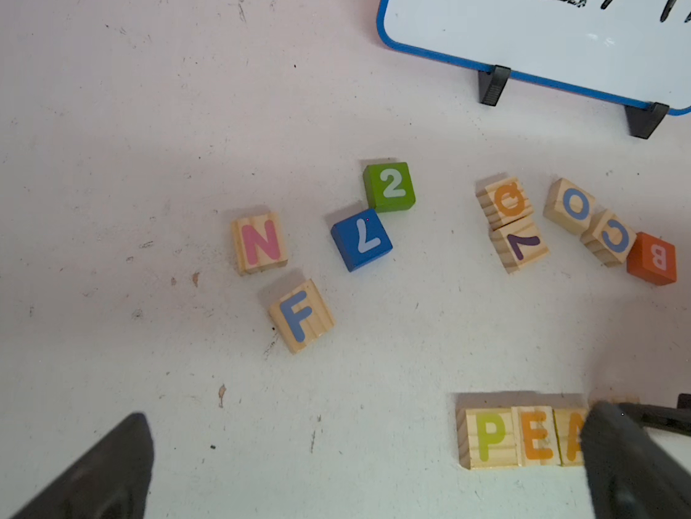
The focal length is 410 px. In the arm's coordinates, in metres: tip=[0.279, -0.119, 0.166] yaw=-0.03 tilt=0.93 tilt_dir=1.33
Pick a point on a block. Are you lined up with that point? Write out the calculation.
Block: pixel (359, 233)
Spot straight below the gripper: (278, 419)
Gap right in the picture ≈ 0.042 m
Gap up in the picture ≈ 0.099 m
Picture right, in the arm's axes = (cos(yaw), sin(yaw)) = (cos(-0.03), sin(-0.03)) = (1.000, -0.030)
Picture up, in the arm's axes = (-sin(yaw), cos(yaw)) = (0.030, 1.000)
Move = gap right × picture right + gap up × picture up = 0.042 × (1.000, -0.030) + 0.099 × (0.030, 1.000) = (0.045, 0.098) m
Goal = tip + move = (0.279, -0.119) + (0.045, 0.098) = (0.324, -0.021) m
Length of the move = √(0.045² + 0.098²) = 0.108 m
Lined up (within 0.02 m)? 0.108 ≥ 0.02, so no
